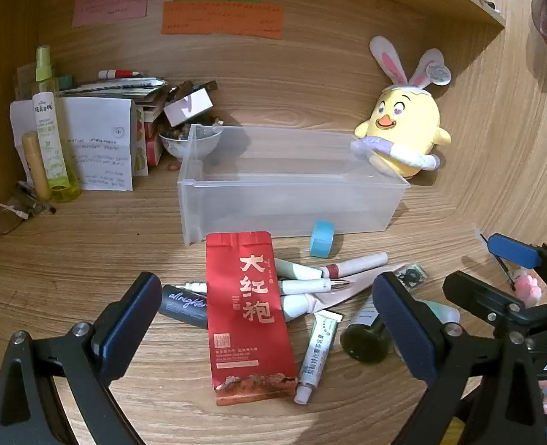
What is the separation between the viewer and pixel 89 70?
0.984 feet

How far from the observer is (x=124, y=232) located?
0.881ft

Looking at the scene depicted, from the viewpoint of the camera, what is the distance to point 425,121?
38.1cm

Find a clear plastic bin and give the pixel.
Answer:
(292, 203)

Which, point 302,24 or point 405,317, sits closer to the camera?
point 405,317

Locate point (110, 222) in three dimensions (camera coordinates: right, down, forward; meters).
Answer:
(-0.201, 0.004, 0.276)

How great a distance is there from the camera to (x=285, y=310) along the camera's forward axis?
0.637 feet

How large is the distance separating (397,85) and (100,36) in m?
0.554

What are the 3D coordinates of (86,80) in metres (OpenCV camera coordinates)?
(-0.321, -0.236, 0.306)

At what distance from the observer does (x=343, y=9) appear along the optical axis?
1.246 feet

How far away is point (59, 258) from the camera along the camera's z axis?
0.704 feet

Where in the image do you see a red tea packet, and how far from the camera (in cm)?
(249,312), 17.4 cm

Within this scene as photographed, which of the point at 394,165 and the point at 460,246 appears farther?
the point at 394,165

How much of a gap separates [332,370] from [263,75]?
49.2cm

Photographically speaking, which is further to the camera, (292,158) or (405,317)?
(292,158)

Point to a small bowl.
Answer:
(189, 142)

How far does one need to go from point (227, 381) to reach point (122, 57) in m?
0.473

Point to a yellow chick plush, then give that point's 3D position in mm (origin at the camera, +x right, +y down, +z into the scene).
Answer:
[406,131], at (237, -157, 396)

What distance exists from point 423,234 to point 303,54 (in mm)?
400

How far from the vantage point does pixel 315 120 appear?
531mm

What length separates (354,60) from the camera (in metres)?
0.459

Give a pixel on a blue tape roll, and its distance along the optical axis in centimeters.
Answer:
(321, 238), 26.3 centimeters
